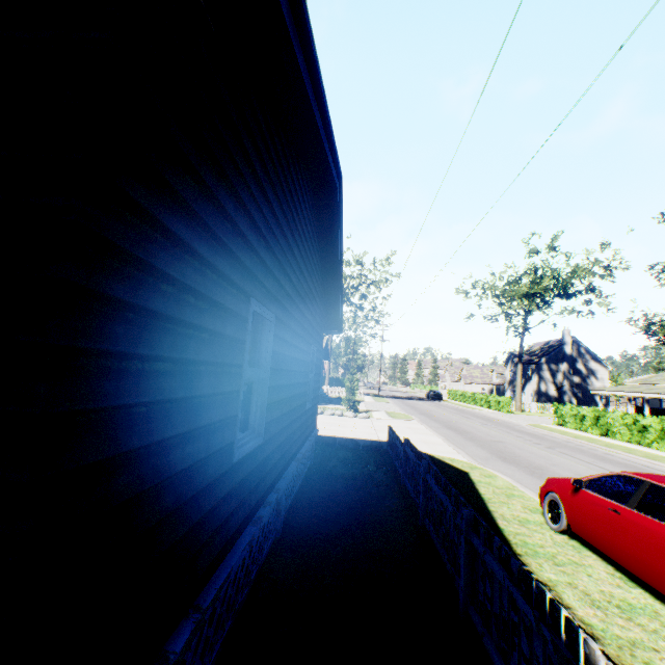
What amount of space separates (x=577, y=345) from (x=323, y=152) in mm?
58675

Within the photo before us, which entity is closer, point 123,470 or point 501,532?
point 123,470

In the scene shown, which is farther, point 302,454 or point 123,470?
point 302,454

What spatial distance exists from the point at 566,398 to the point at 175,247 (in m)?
59.1

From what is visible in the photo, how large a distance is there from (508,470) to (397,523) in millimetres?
7017

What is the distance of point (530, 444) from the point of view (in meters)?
17.7

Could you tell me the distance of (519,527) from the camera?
22.0 ft

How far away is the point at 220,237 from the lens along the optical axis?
8.27 ft

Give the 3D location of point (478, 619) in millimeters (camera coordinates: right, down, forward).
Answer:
(1621, 3190, 3691)

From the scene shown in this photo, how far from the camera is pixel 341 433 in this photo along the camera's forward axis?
53.7 feet

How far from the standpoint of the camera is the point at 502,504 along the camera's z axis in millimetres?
7953

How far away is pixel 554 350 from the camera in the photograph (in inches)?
1949

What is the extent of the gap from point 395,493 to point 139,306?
332 inches

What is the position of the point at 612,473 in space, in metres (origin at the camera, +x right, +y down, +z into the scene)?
(4.83, 2.43, 5.73)

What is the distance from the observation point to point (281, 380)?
5.02 metres

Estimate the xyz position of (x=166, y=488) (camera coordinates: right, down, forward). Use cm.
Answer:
(-100, 94, 201)

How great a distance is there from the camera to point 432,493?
6090 mm

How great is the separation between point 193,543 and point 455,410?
120ft

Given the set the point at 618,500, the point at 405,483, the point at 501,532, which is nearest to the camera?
the point at 618,500

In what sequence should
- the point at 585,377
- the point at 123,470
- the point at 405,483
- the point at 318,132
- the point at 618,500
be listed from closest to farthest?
1. the point at 123,470
2. the point at 318,132
3. the point at 618,500
4. the point at 405,483
5. the point at 585,377

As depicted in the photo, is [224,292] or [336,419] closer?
[224,292]

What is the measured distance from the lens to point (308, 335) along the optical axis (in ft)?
24.8

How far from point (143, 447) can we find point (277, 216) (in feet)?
10.4
